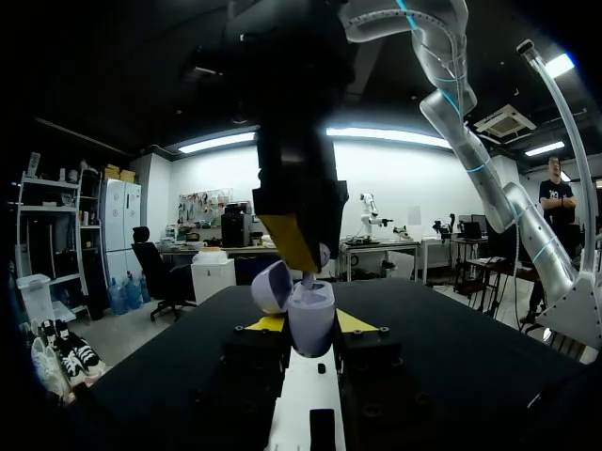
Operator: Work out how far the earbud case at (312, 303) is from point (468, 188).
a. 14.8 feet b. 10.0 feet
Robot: a
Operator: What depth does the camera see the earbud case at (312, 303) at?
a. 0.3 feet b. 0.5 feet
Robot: a
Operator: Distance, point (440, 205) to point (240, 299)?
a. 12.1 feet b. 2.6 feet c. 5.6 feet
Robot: a
